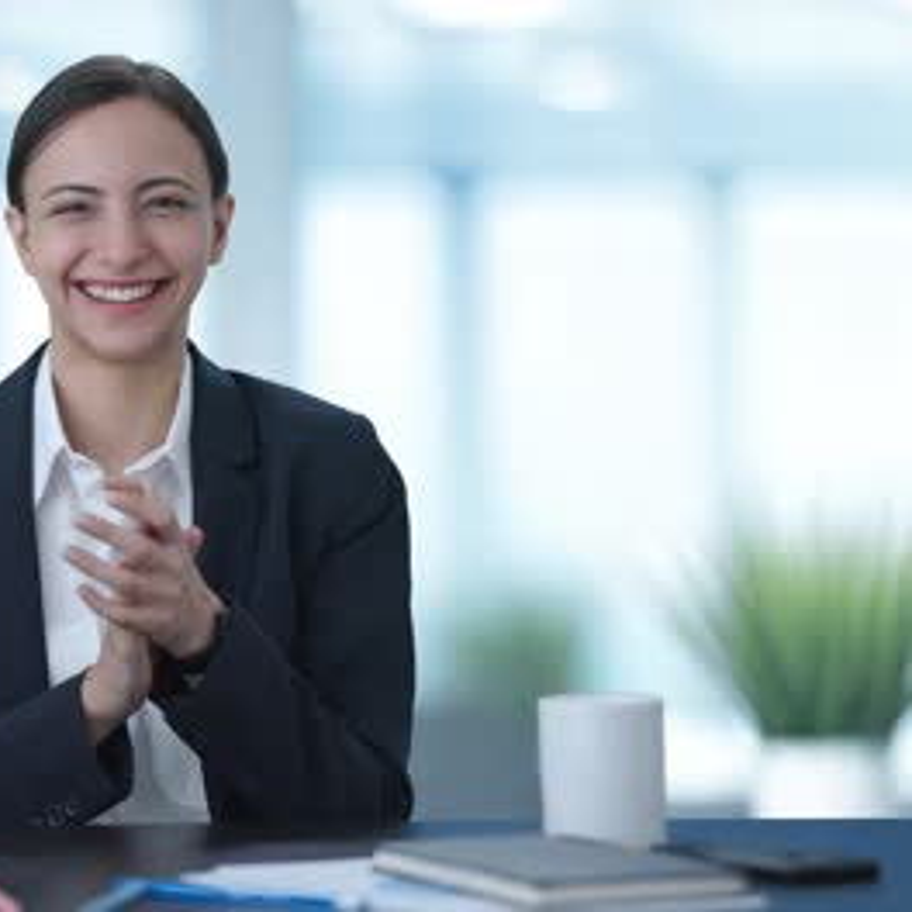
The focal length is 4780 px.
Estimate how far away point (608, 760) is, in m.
3.081
